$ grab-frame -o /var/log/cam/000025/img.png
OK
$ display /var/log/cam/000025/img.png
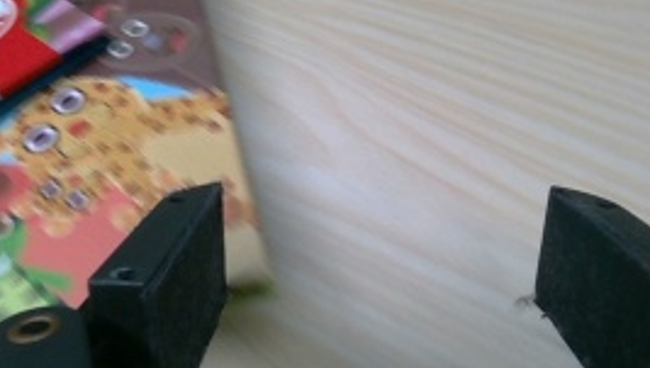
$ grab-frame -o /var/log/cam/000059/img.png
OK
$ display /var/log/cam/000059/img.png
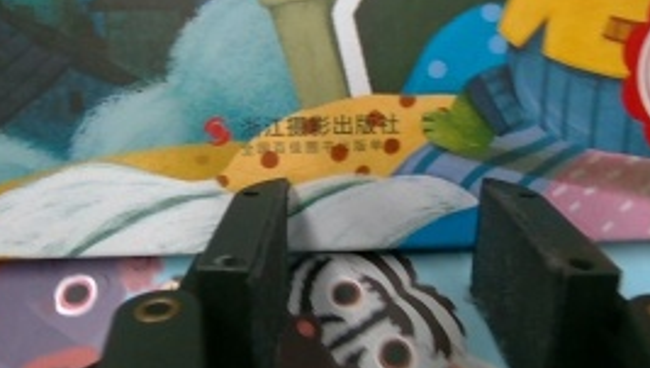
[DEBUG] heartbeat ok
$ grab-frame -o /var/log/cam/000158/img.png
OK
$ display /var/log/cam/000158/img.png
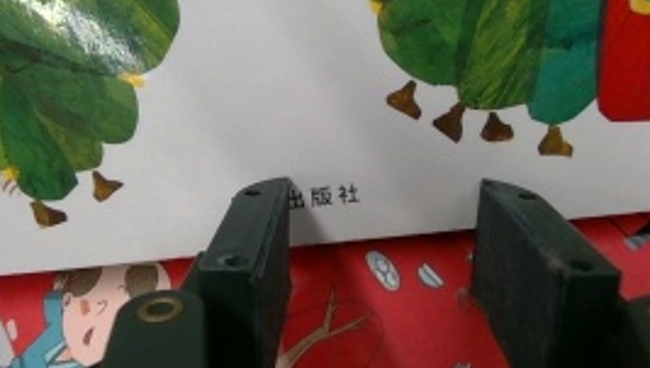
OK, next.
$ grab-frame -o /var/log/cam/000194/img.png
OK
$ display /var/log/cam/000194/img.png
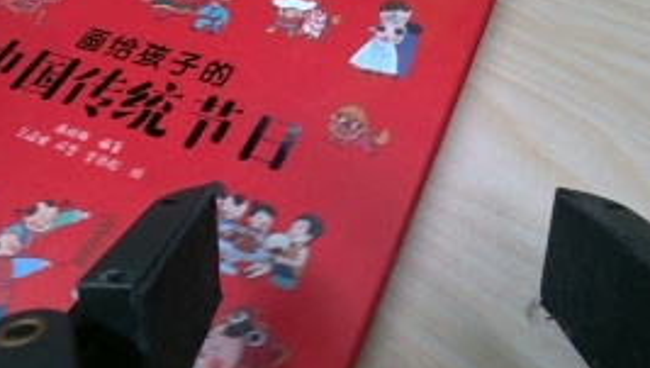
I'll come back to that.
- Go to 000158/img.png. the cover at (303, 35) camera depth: 9 centimeters
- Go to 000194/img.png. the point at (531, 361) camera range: 11 centimeters
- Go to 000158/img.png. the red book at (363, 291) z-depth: 11 centimeters
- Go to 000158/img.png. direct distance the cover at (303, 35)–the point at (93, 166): 4 centimeters
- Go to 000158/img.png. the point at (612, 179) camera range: 9 centimeters
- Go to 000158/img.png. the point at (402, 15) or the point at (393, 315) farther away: the point at (393, 315)
